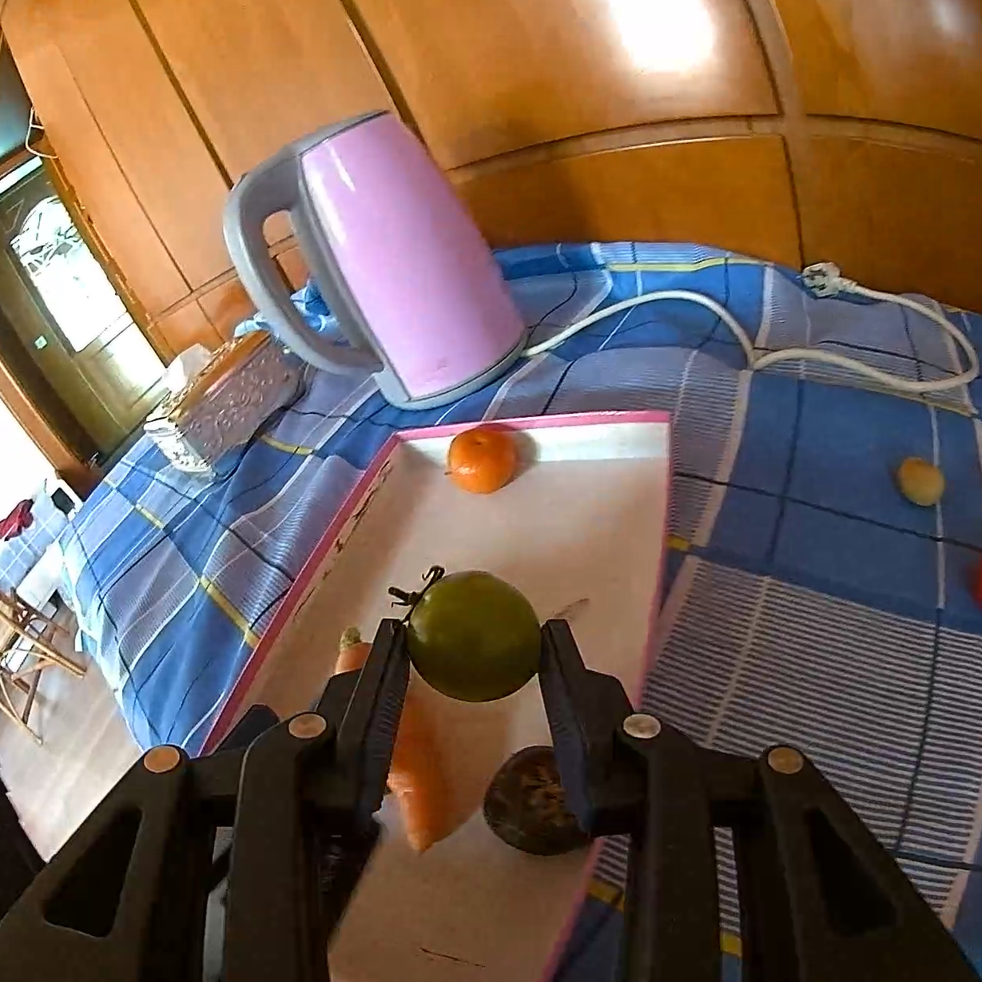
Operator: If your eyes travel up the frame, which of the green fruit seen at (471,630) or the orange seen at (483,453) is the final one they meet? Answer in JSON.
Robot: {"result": "the orange"}
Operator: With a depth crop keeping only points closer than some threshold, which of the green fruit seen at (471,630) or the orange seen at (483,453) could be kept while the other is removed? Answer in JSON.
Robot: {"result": "the green fruit"}
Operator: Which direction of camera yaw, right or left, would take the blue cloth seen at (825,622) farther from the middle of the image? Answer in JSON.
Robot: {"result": "left"}
